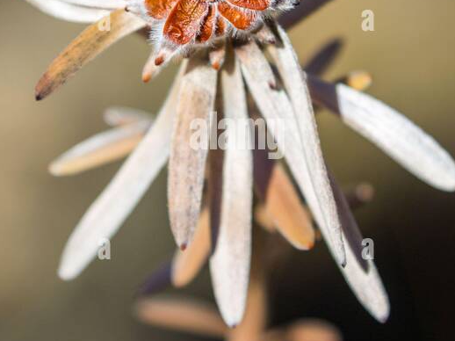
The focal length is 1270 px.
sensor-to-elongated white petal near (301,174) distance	0.10 metres
